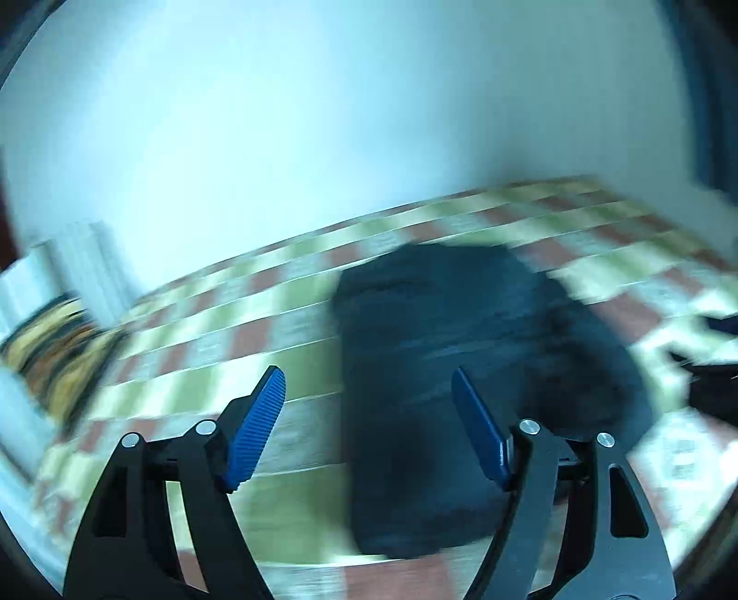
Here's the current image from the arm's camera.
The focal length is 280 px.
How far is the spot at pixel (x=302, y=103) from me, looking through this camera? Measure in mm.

From the viewpoint of this photo, the spot at pixel (x=302, y=103) is 674 mm away.

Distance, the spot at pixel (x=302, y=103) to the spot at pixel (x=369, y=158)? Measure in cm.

As the crow flies, the spot at pixel (x=302, y=103) to the spot at pixel (x=369, y=158) is 27.0 cm.

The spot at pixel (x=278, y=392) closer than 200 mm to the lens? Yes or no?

yes

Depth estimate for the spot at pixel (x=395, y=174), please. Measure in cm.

The distance from the camera to the spot at pixel (x=395, y=174) is 80.9 cm.

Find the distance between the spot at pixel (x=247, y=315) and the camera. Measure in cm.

From where the picture was taken, the spot at pixel (x=247, y=315) is about 55.5 cm away.

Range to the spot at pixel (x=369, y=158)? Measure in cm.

Relative to the camera, the spot at pixel (x=369, y=158) sits at a depth of 78.0 cm.

